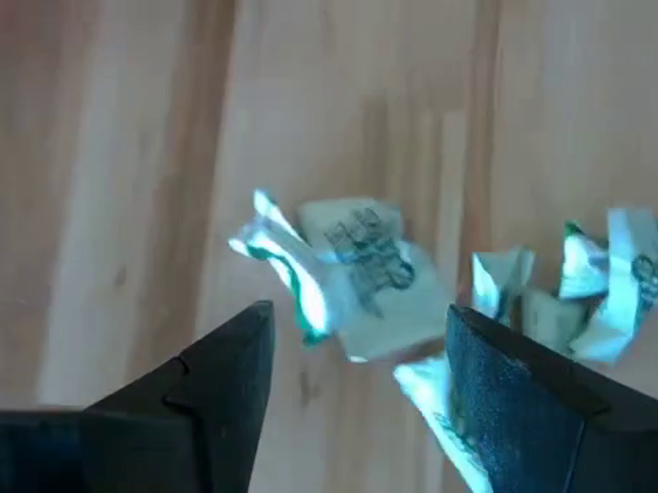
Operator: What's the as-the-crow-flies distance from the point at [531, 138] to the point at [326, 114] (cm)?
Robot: ~8.0 cm.
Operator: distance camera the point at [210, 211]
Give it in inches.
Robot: ~5.7 in.
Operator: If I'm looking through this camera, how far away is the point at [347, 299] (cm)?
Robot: ~13.0 cm.
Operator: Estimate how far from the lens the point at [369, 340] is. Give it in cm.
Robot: ~12.7 cm.
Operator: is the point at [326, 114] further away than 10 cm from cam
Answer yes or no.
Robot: Yes.
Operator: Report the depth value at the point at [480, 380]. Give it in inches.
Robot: ~3.6 in.
